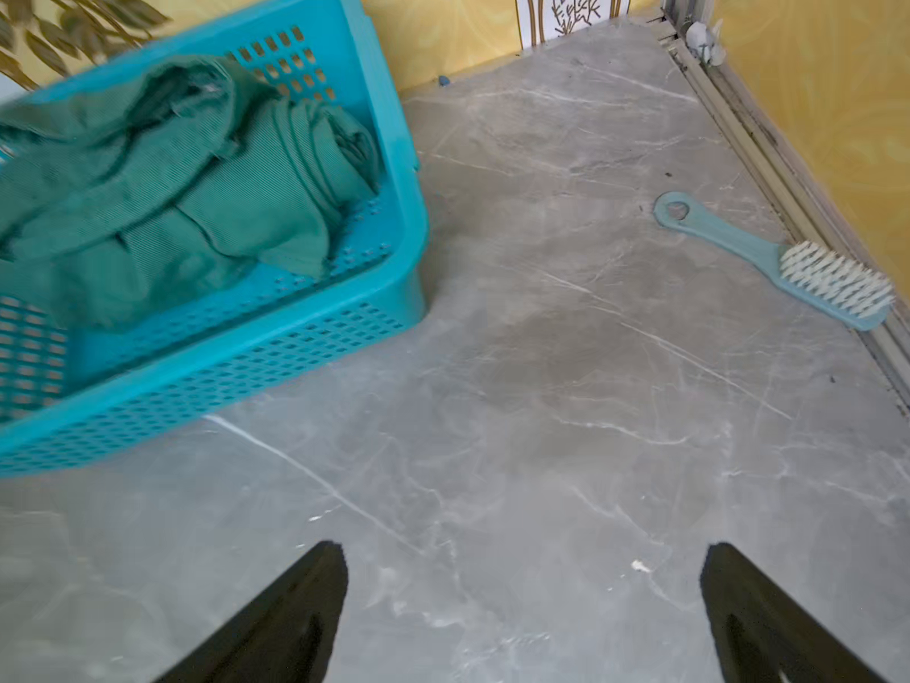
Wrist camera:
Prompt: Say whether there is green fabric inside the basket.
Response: Yes, there is green fabric inside the basket.

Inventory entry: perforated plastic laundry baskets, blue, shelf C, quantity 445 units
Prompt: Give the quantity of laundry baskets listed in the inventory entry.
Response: 445 units

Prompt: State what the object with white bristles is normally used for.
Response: Brushing or scrubbing

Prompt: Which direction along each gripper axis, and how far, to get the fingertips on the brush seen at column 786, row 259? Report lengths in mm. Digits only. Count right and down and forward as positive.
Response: 190, -17, 201

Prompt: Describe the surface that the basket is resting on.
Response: It is a grey, marble-patterned surface with pale veins.

